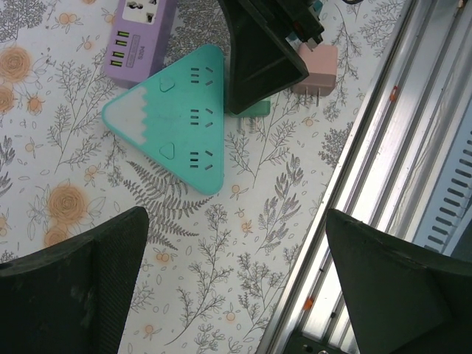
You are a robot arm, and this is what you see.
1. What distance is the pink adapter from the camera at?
28.8 cm from the camera.
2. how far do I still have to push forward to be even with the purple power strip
21.8 cm ahead.
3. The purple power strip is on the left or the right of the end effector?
Left, judging by the image.
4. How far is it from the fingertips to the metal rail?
The metal rail is 22.6 cm away.
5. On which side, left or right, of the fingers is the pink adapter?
The pink adapter? right.
